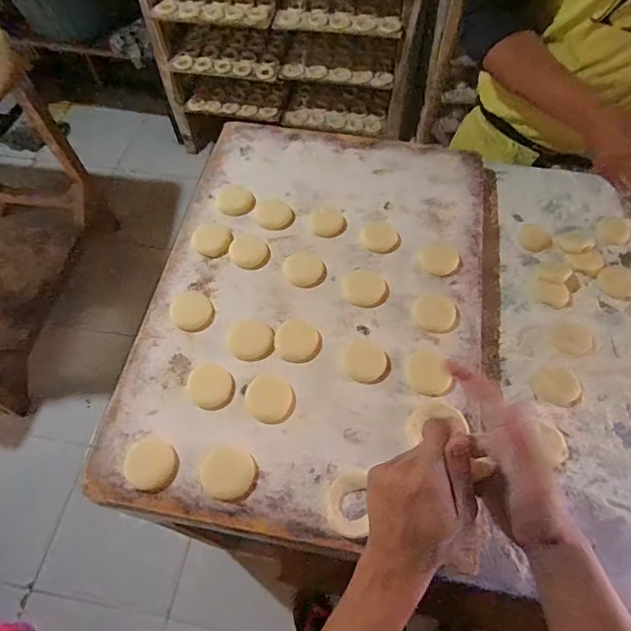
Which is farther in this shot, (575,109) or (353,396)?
(575,109)

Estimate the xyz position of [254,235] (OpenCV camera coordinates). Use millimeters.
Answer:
(-87, -115, 651)

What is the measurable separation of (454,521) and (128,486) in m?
0.344

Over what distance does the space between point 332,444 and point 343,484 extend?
0.046 metres

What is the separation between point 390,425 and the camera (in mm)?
520

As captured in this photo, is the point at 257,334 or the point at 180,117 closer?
the point at 257,334

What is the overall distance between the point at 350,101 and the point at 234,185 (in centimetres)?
133.4

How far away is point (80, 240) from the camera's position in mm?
1803

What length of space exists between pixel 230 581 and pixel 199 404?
1.016m

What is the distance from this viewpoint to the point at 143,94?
7.088 feet

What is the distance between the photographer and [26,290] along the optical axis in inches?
66.61

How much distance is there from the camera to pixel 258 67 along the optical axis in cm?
167.9

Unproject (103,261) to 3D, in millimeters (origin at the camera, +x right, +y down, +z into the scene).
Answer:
(-855, -218, 1824)

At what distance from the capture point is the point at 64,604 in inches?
52.60

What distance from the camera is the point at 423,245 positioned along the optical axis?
640 mm

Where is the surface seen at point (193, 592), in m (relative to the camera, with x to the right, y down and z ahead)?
(-0.346, 0.784, 1.282)

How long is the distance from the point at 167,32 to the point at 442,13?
1042mm

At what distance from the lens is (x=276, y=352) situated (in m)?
0.566

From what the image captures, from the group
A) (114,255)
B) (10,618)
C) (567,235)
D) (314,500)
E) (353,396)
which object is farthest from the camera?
(114,255)

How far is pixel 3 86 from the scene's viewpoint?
3.829 feet

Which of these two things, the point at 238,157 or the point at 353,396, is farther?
the point at 238,157

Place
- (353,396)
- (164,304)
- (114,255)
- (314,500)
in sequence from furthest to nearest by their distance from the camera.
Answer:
(114,255) → (164,304) → (353,396) → (314,500)

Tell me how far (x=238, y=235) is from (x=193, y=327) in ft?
0.509
